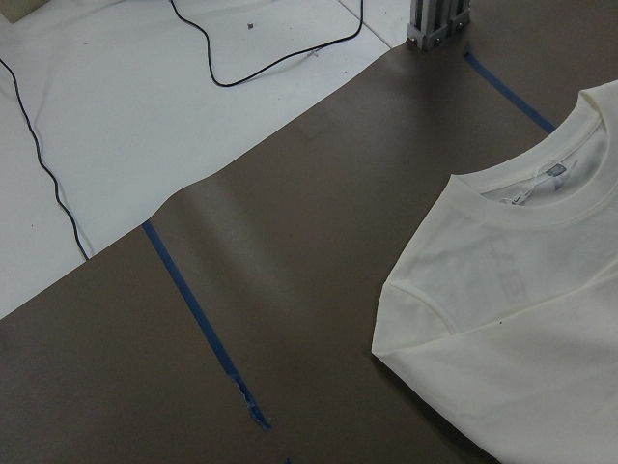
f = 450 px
Prompt: At what distance from the camera does pixel (81, 186) appear?
A) 0.399 m
B) 0.659 m
Response: B)

Prompt: Could you check which is nearer to the camera, pixel (39, 197) or pixel (519, 356)?
A) pixel (519, 356)
B) pixel (39, 197)
Response: A)

Prompt: distance pixel (16, 314) and pixel (387, 343)
A) 0.083 m
B) 0.392 m
C) 0.853 m
D) 0.180 m
Response: B)

